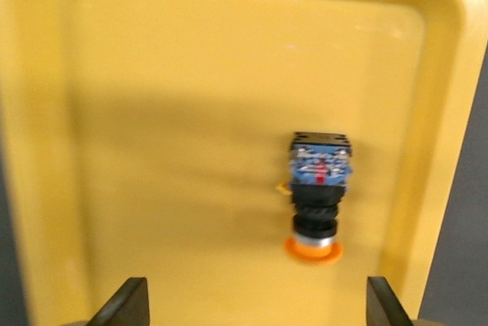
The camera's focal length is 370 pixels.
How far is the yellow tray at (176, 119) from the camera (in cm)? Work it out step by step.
Actual size ~ 26.5 cm
Opposite edges: (4, 157), (457, 157)
Size in the image = 457 - 4 = 453 px
Distance from the camera = focal length * actual size / size in the image = 370 * 26.5 / 453 = 21.6 cm
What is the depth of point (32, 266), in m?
0.25
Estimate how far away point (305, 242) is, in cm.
22.8
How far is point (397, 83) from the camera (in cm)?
22.1
